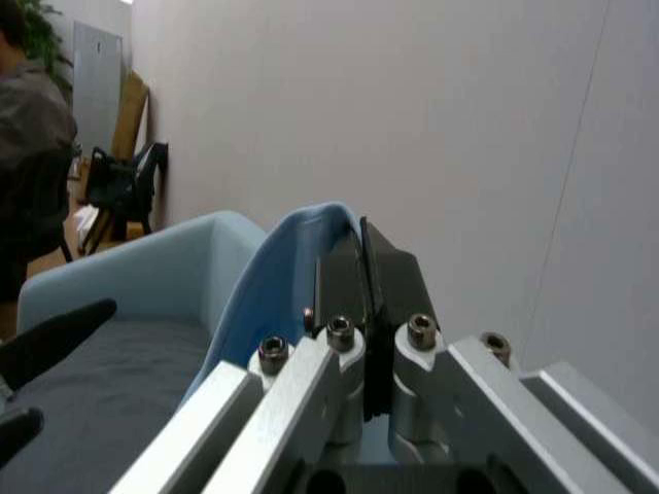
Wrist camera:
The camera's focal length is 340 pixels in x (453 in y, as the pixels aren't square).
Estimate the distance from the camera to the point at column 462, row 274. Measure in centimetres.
64.3
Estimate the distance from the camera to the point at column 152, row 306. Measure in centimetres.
117.0
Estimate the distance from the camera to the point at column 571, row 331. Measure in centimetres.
50.1
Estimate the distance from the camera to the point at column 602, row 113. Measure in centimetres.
48.0
